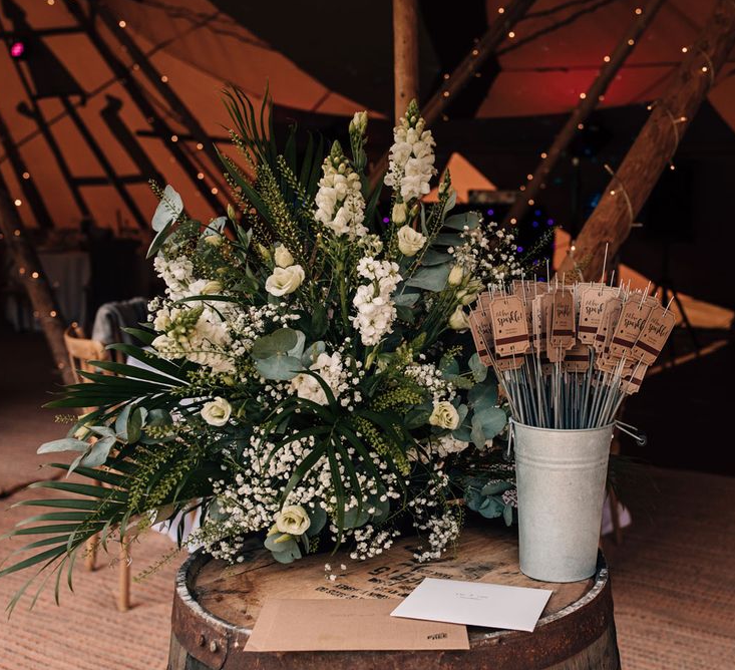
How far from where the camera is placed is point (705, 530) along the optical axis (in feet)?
12.7

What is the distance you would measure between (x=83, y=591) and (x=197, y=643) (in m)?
2.19

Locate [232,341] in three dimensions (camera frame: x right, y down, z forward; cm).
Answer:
(-21, 1, 148)

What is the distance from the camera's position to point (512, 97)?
27.0 feet

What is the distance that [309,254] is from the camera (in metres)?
1.62

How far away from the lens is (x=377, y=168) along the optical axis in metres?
4.16

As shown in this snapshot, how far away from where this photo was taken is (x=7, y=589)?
3.34 meters

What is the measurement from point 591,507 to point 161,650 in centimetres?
190

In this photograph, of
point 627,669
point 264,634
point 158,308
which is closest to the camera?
point 264,634

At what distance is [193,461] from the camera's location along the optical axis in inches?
57.1

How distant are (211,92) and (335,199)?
7616mm

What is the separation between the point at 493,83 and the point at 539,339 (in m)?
7.03

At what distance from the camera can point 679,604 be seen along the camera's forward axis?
3.13 m

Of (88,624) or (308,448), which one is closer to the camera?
(308,448)

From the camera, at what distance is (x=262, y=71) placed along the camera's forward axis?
7.88 metres

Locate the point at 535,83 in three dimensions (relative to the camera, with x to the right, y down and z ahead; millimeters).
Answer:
(1423, -2121, 7852)

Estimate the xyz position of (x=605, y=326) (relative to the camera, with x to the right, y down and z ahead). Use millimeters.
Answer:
(353, -13, 1383)

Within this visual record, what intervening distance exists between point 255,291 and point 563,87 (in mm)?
6915

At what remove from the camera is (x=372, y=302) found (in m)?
1.37

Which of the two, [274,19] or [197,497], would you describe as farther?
[274,19]

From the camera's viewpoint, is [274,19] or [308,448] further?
[274,19]

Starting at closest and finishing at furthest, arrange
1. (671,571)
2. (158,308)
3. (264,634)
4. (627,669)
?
(264,634), (158,308), (627,669), (671,571)

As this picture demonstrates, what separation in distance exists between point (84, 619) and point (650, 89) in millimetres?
6425
